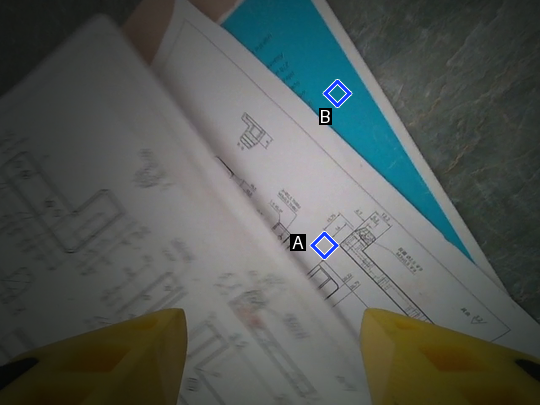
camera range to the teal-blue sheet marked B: 17.4 cm
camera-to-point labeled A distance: 19.3 cm
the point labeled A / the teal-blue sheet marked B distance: 8.5 cm
